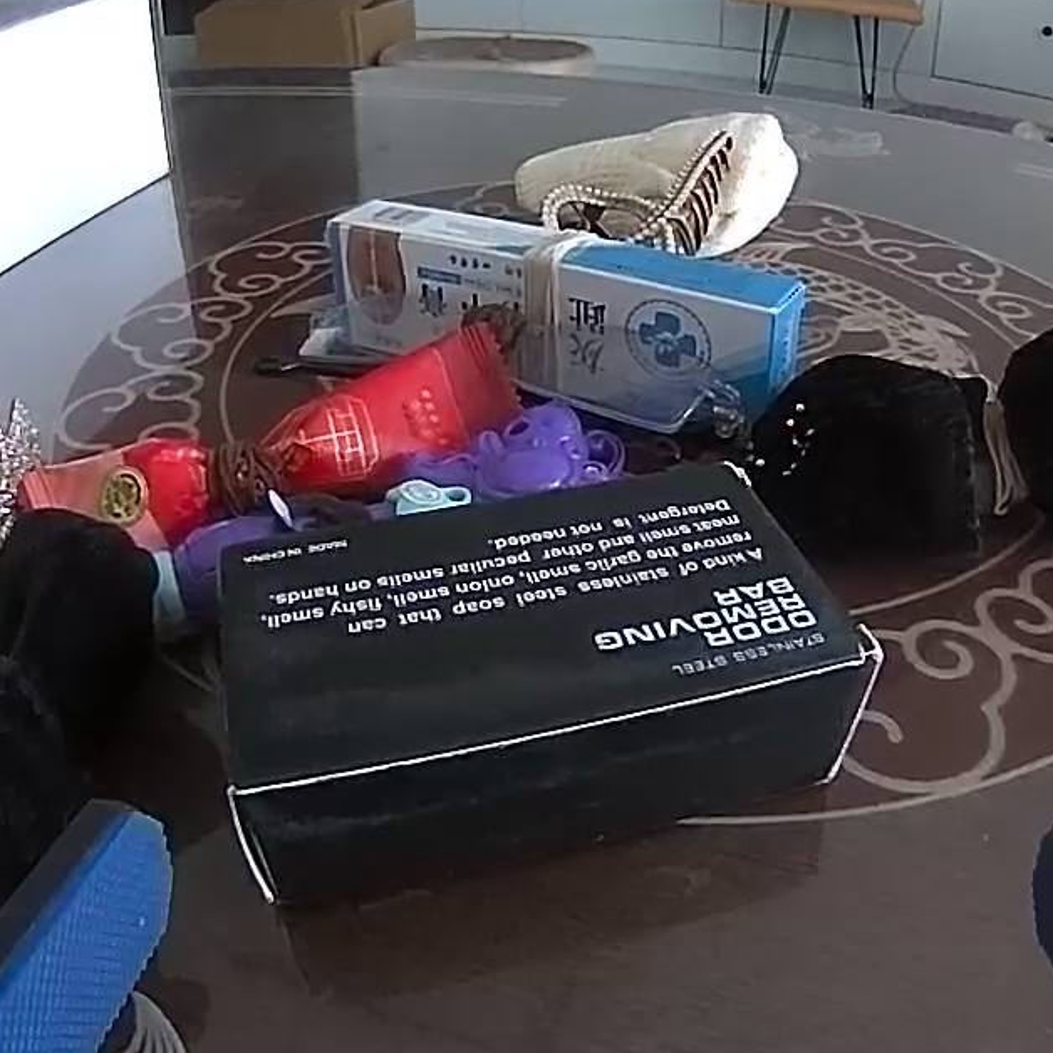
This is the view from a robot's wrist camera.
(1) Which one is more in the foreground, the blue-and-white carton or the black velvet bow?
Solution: That's the black velvet bow.
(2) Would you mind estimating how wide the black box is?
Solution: Probably around 5.8 cm.
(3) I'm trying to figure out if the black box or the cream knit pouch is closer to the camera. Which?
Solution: The black box is in front.
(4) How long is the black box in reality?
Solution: Approximately 9.0 cm.
